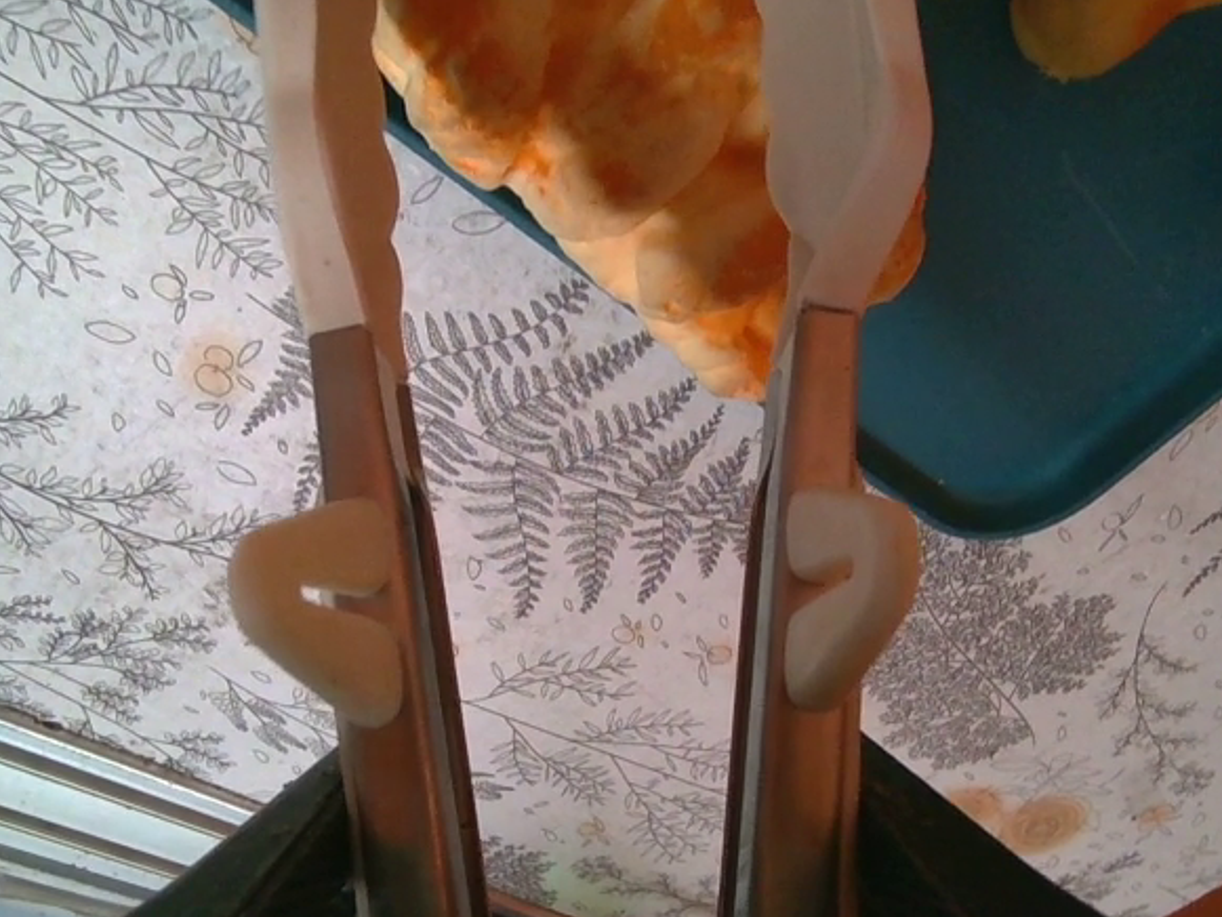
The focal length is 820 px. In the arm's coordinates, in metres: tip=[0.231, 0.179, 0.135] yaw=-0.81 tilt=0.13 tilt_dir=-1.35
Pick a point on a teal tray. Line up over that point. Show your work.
Teal tray: pixel (1086, 295)
Where the gripper would land: (536, 363)
Error right in the image ~ 0.138 m
Error up in the image ~ 0.013 m
Image right, in the arm's axes = (cos(yaw), sin(yaw)) = (cos(-0.81), sin(-0.81)) = (0.689, -0.724)
Image up, in the arm's axes = (-sin(yaw), cos(yaw)) = (0.724, 0.689)
Move = error right * image right + error up * image up = 0.138 * (0.689, -0.724) + 0.013 * (0.724, 0.689) = (0.104, -0.091) m
New position = tip + move = (0.231, 0.179) + (0.104, -0.091) = (0.335, 0.088) m
Length of the move = sqrt(0.104**2 + (-0.091)**2) = 0.138 m
Already lined up (within 0.02 m)? 0.138 >= 0.02, so no
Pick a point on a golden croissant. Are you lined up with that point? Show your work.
Golden croissant: pixel (602, 131)
Where the gripper would land: (536, 363)
Error right in the image ~ 0.011 m
Error up in the image ~ 0.060 m
Image right, in the arm's axes = (cos(yaw), sin(yaw)) = (cos(-0.81), sin(-0.81)) = (0.689, -0.724)
Image up, in the arm's axes = (-sin(yaw), cos(yaw)) = (0.724, 0.689)
Move = error right * image right + error up * image up = 0.011 * (0.689, -0.724) + 0.060 * (0.724, 0.689) = (0.051, 0.033) m
New position = tip + move = (0.231, 0.179) + (0.051, 0.033) = (0.282, 0.212) m
Length of the move = sqrt(0.051**2 + 0.033**2) = 0.061 m
Lined up (within 0.02 m)? 0.061 >= 0.02, so no
